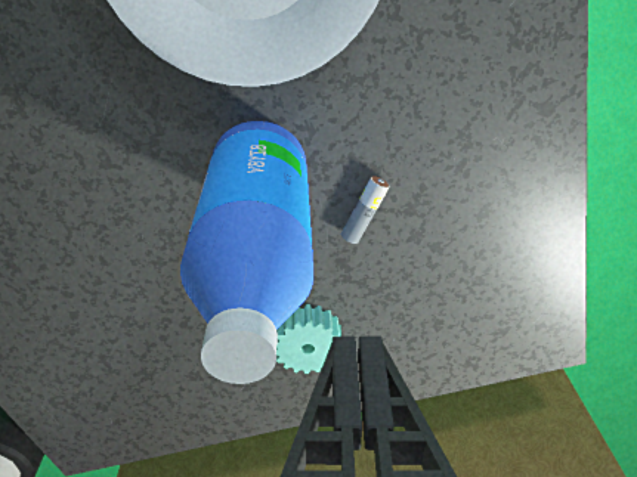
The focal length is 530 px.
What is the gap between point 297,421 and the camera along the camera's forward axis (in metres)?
0.511

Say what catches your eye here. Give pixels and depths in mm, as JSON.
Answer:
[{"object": "bottle", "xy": [249, 248], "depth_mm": 232}, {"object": "battery", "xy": [364, 210], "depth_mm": 368}, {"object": "gear", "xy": [306, 338], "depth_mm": 422}]

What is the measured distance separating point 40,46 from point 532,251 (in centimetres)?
36.9

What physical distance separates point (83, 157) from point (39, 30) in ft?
0.267

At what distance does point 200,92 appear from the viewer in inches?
12.99

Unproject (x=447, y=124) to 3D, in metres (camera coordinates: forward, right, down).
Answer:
(0.350, 0.086, -0.076)

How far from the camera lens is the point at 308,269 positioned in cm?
25.1

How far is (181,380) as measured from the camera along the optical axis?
47.2 centimetres

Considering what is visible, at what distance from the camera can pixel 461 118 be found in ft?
1.143

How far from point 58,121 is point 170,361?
22.2cm

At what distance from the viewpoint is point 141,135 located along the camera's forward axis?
1.127 feet

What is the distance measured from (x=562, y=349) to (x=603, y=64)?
0.889m

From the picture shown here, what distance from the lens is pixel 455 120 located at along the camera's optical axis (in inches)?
13.73

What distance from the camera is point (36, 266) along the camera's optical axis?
0.397 metres

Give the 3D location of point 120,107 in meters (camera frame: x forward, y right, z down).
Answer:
(0.333, -0.126, -0.084)
